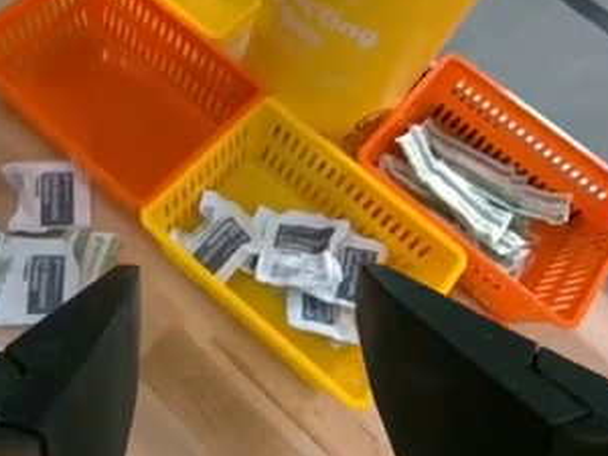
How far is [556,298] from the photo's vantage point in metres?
0.422

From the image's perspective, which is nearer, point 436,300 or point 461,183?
point 436,300

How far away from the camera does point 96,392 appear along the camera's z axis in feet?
0.240

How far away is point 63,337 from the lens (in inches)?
2.93

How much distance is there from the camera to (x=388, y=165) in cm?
43.0

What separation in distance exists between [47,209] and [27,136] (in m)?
0.055

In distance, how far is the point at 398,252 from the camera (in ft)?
1.357

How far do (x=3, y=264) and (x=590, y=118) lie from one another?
1629 mm

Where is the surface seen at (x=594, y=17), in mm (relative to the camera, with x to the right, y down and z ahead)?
(769, -571, 1861)

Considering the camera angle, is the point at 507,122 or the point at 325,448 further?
the point at 507,122

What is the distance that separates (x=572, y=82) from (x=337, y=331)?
61.49 inches

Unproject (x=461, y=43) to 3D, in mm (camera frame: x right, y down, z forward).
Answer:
(388, -468, 1706)

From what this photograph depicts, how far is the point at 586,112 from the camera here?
1719mm

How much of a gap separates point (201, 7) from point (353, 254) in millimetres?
216

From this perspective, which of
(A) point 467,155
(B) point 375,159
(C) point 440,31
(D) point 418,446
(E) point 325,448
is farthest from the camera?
(A) point 467,155

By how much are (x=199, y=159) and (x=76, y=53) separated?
5.62 inches

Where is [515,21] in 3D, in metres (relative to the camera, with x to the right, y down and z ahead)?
(0.543, -0.543, 1.778)

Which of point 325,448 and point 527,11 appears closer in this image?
point 325,448

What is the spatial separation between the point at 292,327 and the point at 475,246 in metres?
0.128

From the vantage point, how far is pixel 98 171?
1.140ft

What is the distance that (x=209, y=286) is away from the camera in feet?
1.166

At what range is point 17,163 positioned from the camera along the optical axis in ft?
1.285

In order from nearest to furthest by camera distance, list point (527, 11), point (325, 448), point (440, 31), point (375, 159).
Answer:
1. point (440, 31)
2. point (325, 448)
3. point (375, 159)
4. point (527, 11)
